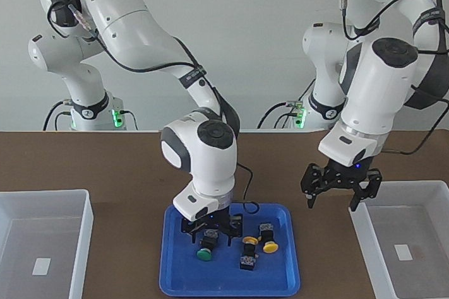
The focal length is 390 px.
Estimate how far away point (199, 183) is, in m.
0.78
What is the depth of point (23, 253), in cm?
97.5
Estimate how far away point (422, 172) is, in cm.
116.0
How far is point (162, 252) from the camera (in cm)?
95.7
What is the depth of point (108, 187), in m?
1.11
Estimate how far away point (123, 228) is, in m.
1.02
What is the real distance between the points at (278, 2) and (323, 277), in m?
1.15
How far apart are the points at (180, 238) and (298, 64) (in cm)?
116.6
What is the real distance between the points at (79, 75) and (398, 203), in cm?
100.0
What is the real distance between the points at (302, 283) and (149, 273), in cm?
37.0
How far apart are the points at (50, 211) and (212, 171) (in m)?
0.54
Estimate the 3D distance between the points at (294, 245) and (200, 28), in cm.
109.7
